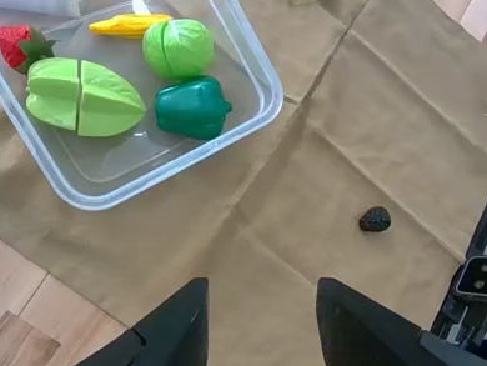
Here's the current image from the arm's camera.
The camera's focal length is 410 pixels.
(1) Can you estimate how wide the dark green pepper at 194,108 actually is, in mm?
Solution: 57 mm
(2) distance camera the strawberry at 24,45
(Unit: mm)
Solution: 267 mm
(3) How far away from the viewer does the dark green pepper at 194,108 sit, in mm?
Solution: 295 mm
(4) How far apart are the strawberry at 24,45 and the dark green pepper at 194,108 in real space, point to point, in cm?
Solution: 11.9 cm
